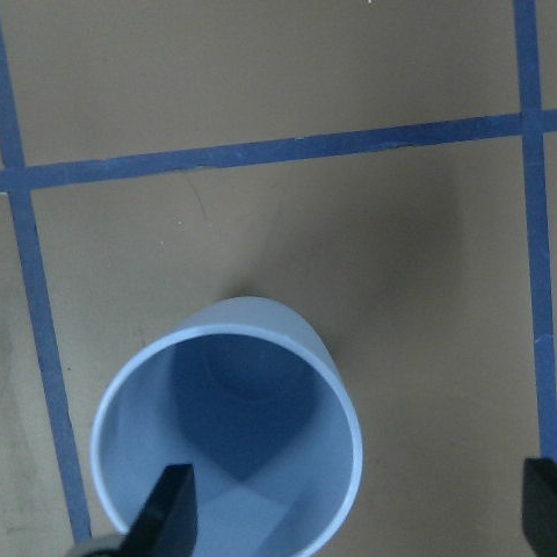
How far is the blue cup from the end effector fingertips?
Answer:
Measured from the fingertips, the blue cup is 3.6 inches away.
